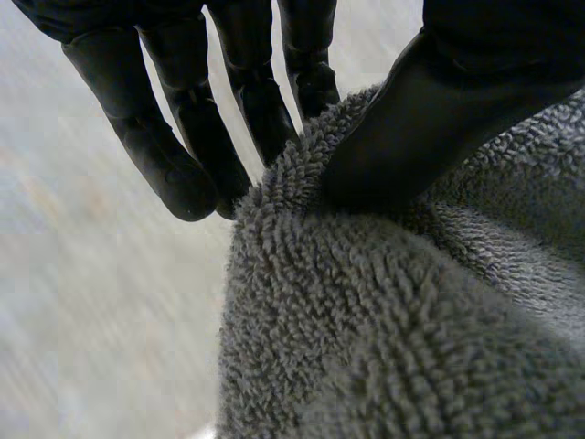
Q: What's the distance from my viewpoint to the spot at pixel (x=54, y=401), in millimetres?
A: It's roughly 528 millimetres from the lens.
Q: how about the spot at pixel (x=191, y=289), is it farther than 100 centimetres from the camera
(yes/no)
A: No.
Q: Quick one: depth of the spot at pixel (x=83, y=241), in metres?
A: That's 0.538 metres.
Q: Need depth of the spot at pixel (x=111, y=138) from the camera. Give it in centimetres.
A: Estimated at 54.9 centimetres.
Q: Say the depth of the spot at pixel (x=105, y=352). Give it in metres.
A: The camera is 0.547 metres from the spot at pixel (x=105, y=352).
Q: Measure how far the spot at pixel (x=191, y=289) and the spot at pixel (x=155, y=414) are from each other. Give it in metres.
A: About 0.205 metres.
